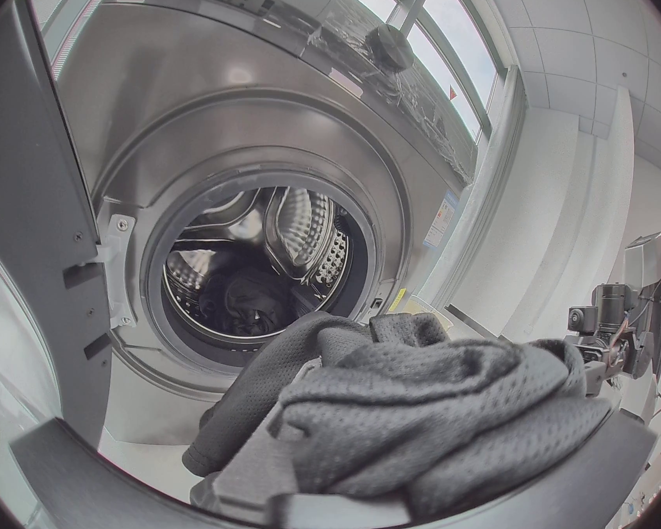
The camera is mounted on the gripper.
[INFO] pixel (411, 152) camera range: 234 mm
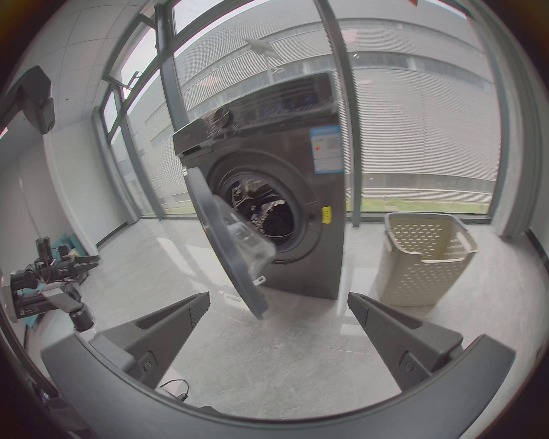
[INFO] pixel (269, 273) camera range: 673 mm
